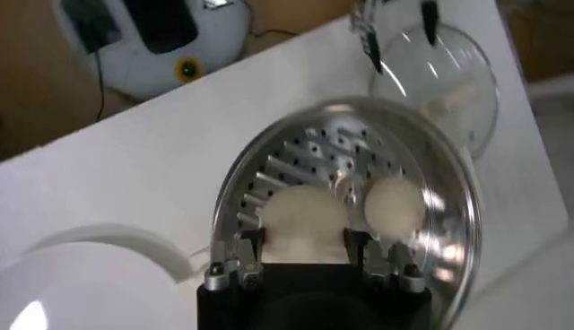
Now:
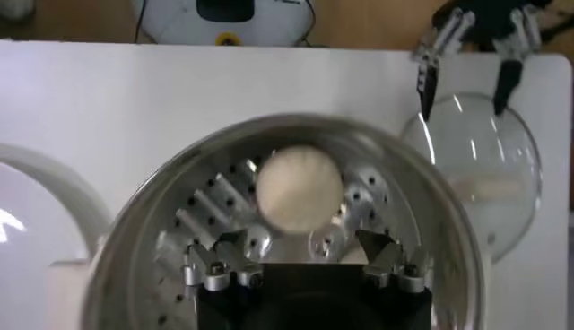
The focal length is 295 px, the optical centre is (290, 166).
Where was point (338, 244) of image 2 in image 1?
[359, 188]
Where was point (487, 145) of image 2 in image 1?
[440, 62]
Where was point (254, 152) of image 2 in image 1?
[271, 149]
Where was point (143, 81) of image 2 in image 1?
[153, 133]
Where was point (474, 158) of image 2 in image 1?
[436, 76]
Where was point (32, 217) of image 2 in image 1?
[122, 272]
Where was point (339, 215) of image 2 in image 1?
[350, 168]
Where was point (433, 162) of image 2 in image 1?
[404, 97]
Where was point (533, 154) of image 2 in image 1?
[479, 52]
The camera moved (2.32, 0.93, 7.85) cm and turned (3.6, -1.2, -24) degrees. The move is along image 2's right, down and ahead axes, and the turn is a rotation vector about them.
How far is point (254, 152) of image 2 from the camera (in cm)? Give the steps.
In image 1: (271, 149)
Lens distortion: small
Without the rotation = (271, 149) rotated by (-3.6, 1.2, 24) degrees = (282, 162)
Parallax in x = 282 - 254 = 28 px
Pixels from centre = 282 - 290 = -8 px
Depth = (focal length * move right - pixels from centre * move ahead) / parallax = (295 * 2.32 - (-8) * 7.85) / 28 = (684.4 - (-62.8)) / 28 = 747.2 / 28 = 26.7 cm
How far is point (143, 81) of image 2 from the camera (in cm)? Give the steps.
In image 1: (153, 133)
Lens distortion: small
Without the rotation = (153, 133) rotated by (-3.6, 1.2, 24) degrees = (183, 101)
Parallax in x = 183 - 143 = 40 px
Pixels from centre = 183 - 290 = -107 px
Depth = (focal length * move right - pixels from centre * move ahead) / parallax = (295 * 2.32 - (-107) * 7.85) / 40 = (684.4 - (-839.95)) / 40 = 1524.35 / 40 = 38.1 cm
